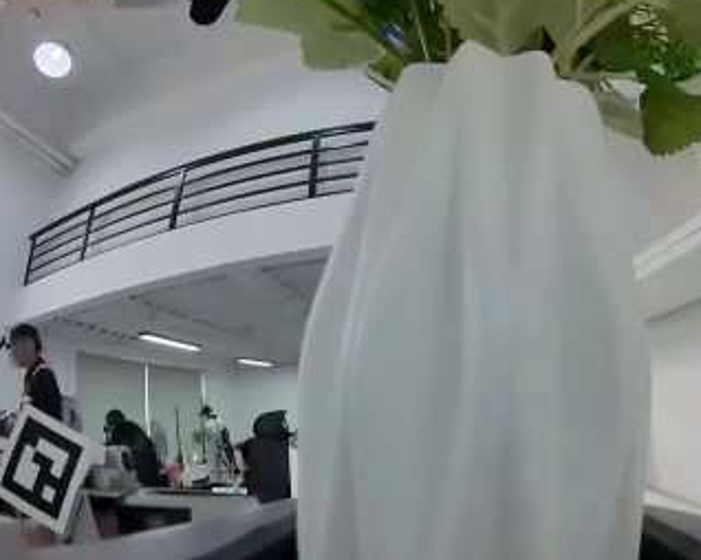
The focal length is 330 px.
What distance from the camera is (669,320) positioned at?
0.49 meters

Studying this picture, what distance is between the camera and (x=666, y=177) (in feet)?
1.56

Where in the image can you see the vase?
(470, 435)

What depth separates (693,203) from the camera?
408 mm

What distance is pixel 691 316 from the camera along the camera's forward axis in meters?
0.42
